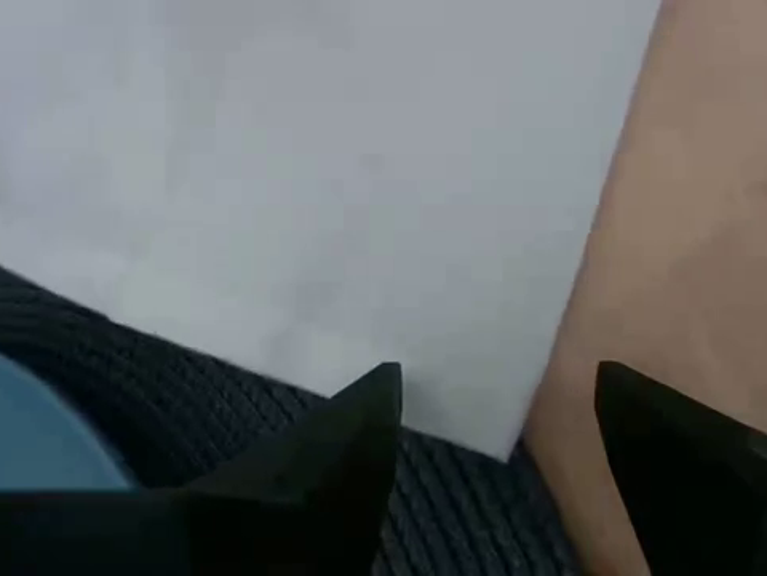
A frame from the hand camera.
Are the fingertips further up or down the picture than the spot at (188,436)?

Up.

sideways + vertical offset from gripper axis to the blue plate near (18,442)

Left by 12.2 cm; down by 2.8 cm.

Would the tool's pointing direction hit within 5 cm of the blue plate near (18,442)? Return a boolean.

False

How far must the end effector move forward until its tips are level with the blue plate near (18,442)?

Around 1.5 cm.

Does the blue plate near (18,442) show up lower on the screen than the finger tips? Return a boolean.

True.

